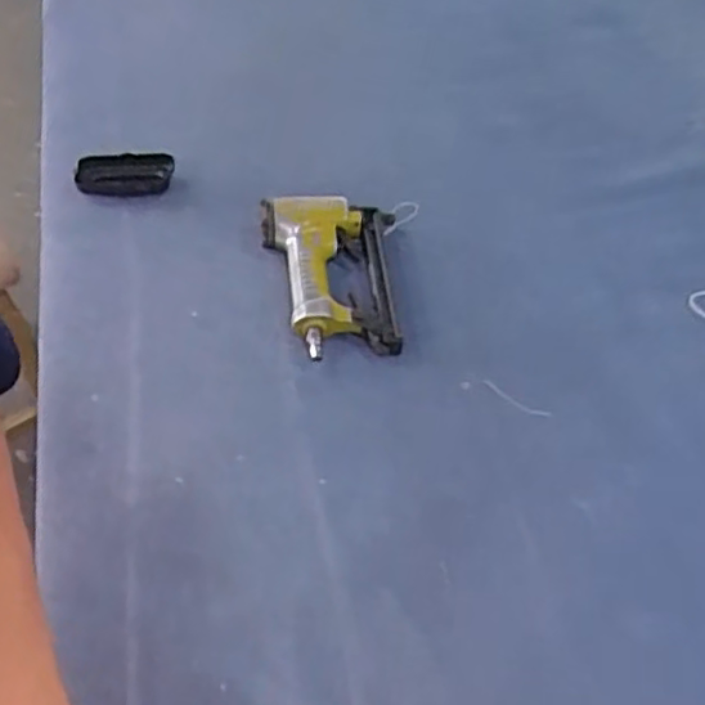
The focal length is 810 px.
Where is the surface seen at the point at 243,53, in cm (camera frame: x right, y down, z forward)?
(-17.0, -46.4, 124.9)

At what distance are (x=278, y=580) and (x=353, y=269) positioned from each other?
1.143 feet

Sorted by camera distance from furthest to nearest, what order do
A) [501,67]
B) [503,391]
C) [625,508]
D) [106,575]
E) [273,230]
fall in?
[501,67] > [273,230] > [503,391] > [625,508] > [106,575]

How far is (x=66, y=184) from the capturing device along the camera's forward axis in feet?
2.982

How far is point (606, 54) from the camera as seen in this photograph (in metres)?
1.198

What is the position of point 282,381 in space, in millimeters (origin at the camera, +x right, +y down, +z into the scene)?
(-66, 27, 751)

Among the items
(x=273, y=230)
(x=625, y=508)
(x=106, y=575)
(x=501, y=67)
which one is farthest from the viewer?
(x=501, y=67)

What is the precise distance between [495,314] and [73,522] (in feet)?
1.444

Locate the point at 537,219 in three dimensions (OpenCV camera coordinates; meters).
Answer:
(0.205, -0.148, 0.914)

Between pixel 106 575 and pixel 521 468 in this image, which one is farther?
pixel 521 468

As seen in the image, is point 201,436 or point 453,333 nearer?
point 201,436

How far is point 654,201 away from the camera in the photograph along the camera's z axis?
0.947 meters

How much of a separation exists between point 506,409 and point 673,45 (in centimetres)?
82.2

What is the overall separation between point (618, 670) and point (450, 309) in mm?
358

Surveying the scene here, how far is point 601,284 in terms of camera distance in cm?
86.1

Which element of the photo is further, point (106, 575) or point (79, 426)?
point (79, 426)

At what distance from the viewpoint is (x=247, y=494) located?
661mm

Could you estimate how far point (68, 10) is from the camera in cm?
126.2

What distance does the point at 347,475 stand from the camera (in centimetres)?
68.0

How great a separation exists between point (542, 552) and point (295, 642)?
0.693 feet

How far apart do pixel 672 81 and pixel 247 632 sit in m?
0.981

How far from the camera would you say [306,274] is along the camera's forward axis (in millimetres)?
830

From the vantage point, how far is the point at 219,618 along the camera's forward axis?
58.6cm
